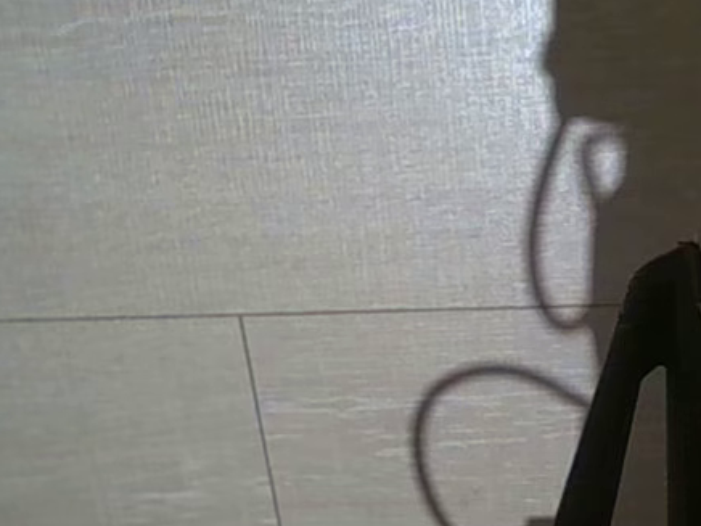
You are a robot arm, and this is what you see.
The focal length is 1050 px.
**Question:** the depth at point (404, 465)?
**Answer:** 50.2 centimetres

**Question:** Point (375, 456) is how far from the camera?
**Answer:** 50.4 centimetres

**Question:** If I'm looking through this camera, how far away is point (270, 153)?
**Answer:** 46.6 centimetres

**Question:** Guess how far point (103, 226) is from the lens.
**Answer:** 49.7 centimetres

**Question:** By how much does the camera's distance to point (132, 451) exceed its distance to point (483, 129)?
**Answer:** 9.6 centimetres

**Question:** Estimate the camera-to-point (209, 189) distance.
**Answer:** 47.9 centimetres

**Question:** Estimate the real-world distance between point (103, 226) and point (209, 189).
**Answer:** 5.2 centimetres

